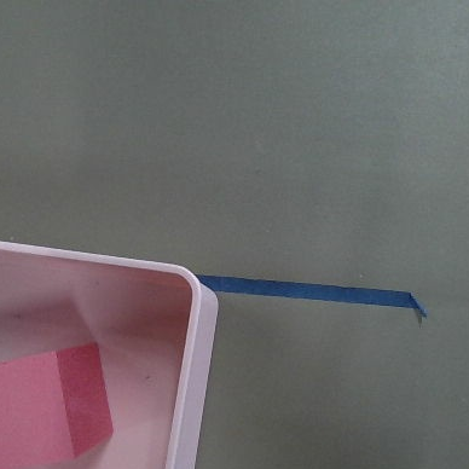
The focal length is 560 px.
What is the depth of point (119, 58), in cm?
37.7
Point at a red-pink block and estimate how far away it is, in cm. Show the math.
Position in the image: (32, 406)
Endpoints: (24, 357), (45, 465)
Size in the image = sqrt((45 - 24)^2 + (465 - 357)^2) = 110 px
Actual size: about 6.1 cm
Depth = focal length * actual size / size in the image = 560 * 6.1 / 110 = 31.1 cm
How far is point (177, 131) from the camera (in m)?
0.37
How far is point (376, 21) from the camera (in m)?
0.36
